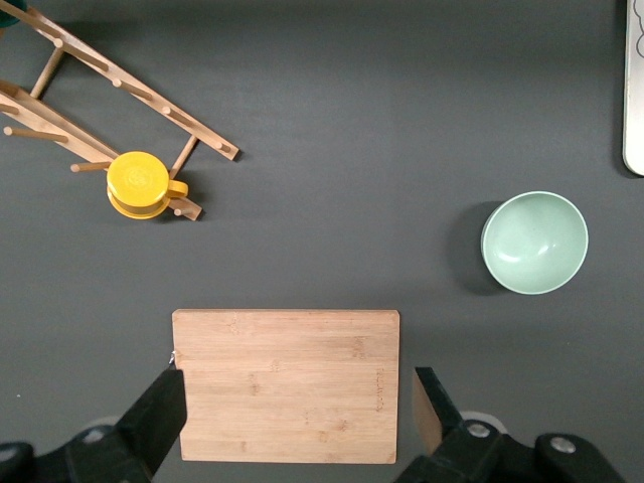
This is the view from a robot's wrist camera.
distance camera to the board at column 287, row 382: 58.0 cm
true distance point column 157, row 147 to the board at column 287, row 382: 39.1 cm
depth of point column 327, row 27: 52.7 cm
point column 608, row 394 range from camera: 58.1 cm
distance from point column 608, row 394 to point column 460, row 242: 32.7 cm
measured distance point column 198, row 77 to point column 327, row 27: 19.0 cm
